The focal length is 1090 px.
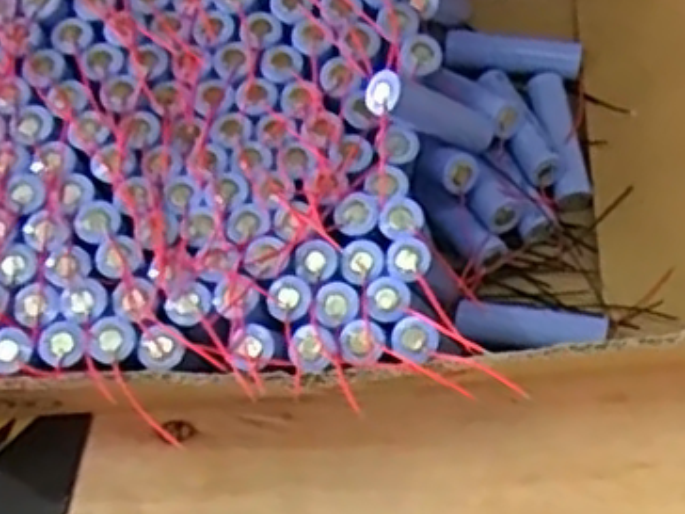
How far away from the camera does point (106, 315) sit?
0.429 m

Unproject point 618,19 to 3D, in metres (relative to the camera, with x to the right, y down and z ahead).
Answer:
(0.135, -0.115, 0.533)

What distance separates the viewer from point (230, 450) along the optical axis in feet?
1.545

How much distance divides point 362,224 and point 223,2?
0.403 feet

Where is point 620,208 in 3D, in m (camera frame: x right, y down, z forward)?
(0.127, -0.022, 0.490)

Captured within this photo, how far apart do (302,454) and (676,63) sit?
0.833 ft

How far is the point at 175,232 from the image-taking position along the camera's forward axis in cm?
44.7

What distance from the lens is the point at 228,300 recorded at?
42.5 cm

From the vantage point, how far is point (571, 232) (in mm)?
493

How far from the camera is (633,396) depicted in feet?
1.477

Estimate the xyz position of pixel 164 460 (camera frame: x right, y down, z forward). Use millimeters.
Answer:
(-75, 88, 475)

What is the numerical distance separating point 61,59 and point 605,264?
24.7 cm

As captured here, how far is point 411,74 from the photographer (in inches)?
18.70

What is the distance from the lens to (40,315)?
432 millimetres

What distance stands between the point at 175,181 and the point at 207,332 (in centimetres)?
7.0

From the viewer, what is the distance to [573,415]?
450mm

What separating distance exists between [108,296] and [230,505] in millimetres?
101
